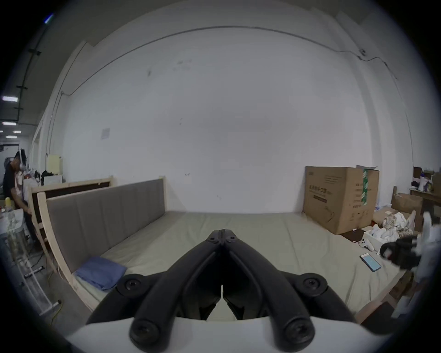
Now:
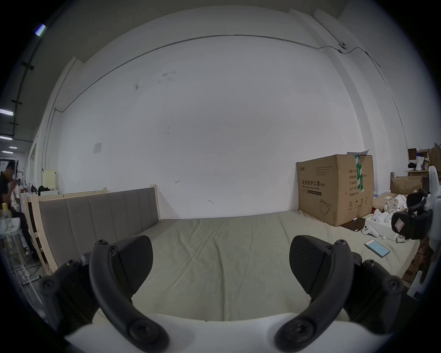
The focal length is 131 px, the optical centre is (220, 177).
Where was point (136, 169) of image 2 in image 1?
[144, 159]
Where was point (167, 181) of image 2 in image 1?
[176, 173]
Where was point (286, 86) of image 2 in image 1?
[304, 88]
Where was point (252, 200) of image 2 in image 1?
[259, 199]
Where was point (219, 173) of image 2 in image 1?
[229, 170]
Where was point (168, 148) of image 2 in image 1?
[180, 140]
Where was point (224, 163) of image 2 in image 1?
[235, 161]
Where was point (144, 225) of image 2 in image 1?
[151, 217]
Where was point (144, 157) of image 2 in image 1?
[153, 148]
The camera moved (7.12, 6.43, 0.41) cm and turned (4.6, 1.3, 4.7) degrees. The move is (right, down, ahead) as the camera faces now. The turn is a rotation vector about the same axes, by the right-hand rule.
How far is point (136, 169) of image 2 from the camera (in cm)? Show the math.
Match in image 1: (144, 159)
Lens distortion: too large to triangulate
Estimated depth ≈ 131.8 cm
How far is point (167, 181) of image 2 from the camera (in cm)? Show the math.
Match in image 1: (176, 173)
Lens distortion: small
With the camera's turn undone = (176, 173) rotated by (-4.6, -1.3, -4.7) degrees = (173, 187)
Parallax in x = 173 − 167 = 6 px, too small to triangulate
Estimated depth ≈ 130.4 cm
